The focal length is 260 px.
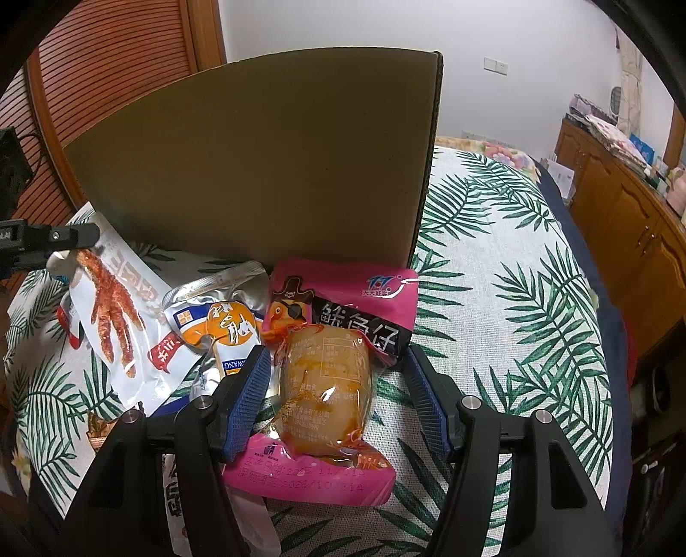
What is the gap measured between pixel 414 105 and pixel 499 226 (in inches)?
6.54

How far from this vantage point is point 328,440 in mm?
78

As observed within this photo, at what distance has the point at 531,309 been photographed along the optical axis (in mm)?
137

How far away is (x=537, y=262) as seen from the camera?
162mm

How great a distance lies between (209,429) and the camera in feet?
0.210

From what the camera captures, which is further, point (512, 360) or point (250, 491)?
point (512, 360)

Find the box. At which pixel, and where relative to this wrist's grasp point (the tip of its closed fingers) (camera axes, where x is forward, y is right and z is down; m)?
(266, 167), offset (-0.025, -0.031, -0.088)

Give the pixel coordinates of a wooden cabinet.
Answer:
(635, 232)

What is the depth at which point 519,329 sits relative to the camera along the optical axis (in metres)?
0.129

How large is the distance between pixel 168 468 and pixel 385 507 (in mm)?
102

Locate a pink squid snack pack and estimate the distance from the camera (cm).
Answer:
[339, 356], 9.8 cm

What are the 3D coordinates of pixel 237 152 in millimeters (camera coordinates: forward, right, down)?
(100, -43, -58)

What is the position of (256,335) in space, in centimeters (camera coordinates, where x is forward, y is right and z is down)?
(12.8, -4.0, 2.6)

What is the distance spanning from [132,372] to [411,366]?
14.5cm

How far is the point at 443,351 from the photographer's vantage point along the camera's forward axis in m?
0.126

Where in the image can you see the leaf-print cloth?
[493, 326]

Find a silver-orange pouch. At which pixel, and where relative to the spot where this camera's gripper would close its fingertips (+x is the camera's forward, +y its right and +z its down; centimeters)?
(215, 321), offset (-0.2, -6.4, -1.7)

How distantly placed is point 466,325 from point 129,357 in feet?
0.633

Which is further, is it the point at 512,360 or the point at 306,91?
the point at 512,360

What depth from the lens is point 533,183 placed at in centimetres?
24.1

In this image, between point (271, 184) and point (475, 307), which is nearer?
point (271, 184)

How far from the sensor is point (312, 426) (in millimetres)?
80
